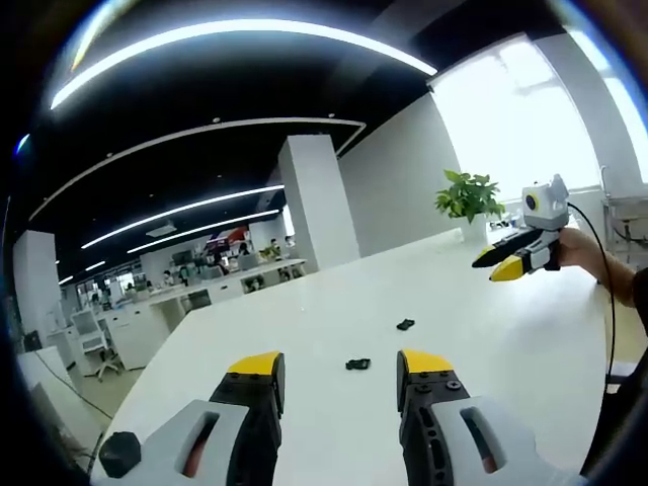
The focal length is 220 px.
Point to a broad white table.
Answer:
(334, 294)

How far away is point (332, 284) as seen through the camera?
0.826 meters

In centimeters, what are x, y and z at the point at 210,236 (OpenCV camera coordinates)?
(-328.9, -52.1, 500.3)

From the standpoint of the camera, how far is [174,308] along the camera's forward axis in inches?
95.02

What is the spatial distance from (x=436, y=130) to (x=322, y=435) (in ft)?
9.454

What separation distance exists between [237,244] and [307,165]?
3.035 m

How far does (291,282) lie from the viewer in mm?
1058

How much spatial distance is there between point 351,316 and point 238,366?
38.8 cm

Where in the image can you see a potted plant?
(469, 200)

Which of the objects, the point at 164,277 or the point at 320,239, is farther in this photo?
the point at 164,277

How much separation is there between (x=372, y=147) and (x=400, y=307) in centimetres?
342.9

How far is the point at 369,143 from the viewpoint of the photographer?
3262mm

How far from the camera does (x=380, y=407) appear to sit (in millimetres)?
176

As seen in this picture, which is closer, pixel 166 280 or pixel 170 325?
pixel 170 325

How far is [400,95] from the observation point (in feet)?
7.422

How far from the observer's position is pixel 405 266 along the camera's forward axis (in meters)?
0.787

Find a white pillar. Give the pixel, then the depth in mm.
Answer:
(317,203), 2988 mm

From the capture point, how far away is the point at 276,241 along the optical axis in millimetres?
5158

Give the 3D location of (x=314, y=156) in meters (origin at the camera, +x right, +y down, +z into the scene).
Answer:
(-0.295, -1.492, 2.963)

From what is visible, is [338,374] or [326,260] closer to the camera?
[338,374]
